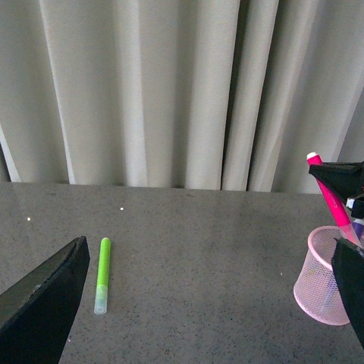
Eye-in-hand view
* **Euclidean the pink pen at pixel [332, 197]–the surface at [167, 126]:** 0.356 m
* **the surface at [122, 234] z-depth:** 0.525 m
* **distance from camera to the pink pen at pixel [332, 197]:** 0.337 m
* **real distance the surface at [239, 33] to the surface at [146, 352]:** 0.506 m
* **distance camera to the surface at [7, 146]:** 0.597 m
* **depth of the surface at [303, 196]:** 0.673 m
